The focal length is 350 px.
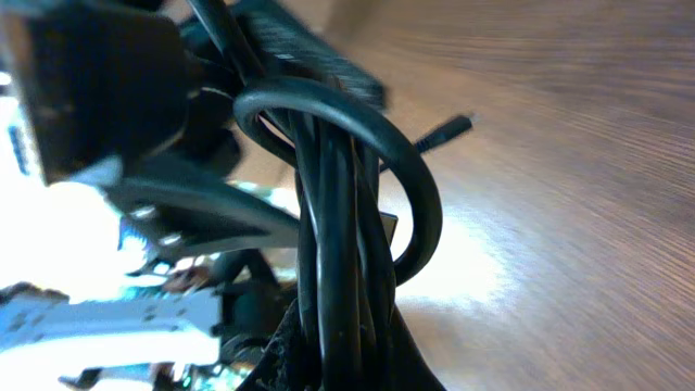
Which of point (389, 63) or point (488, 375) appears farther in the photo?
point (389, 63)

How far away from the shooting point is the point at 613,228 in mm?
210

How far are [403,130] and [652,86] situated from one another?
25.5cm

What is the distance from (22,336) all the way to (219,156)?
306 millimetres

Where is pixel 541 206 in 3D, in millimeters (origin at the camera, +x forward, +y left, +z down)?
(254, -143, 9)

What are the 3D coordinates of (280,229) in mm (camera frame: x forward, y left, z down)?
(128, 23, 13)

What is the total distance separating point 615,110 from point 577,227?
0.078 m

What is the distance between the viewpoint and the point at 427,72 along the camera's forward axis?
413 mm

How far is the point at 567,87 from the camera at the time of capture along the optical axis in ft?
0.827

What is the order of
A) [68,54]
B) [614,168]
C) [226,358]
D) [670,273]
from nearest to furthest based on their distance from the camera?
1. [68,54]
2. [670,273]
3. [614,168]
4. [226,358]

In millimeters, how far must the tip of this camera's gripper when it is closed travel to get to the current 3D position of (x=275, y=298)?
338

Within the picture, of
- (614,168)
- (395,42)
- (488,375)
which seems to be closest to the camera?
(614,168)

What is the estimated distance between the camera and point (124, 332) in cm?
34.3

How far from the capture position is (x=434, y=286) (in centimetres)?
33.8

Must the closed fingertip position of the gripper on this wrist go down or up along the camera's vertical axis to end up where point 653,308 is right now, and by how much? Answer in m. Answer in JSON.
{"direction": "down", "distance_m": 0.027}

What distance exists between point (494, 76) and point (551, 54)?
5.4cm

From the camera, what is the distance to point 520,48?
29.6cm

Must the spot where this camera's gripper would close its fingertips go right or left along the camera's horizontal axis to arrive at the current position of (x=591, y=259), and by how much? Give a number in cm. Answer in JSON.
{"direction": "right", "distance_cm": 15.4}

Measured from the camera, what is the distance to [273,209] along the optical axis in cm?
12.5

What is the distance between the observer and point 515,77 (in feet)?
0.969

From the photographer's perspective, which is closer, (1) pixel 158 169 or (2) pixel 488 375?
(1) pixel 158 169

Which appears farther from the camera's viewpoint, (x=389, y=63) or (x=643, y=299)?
(x=389, y=63)

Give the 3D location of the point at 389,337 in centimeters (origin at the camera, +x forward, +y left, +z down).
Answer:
(7.2, -0.9, 2.9)

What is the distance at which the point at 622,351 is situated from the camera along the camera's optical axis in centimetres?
19.5

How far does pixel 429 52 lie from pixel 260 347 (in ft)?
1.254

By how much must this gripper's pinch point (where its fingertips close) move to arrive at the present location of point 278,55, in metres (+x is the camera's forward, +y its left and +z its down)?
(0.071, 0.031, -0.100)

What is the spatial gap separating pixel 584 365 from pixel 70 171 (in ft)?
0.882
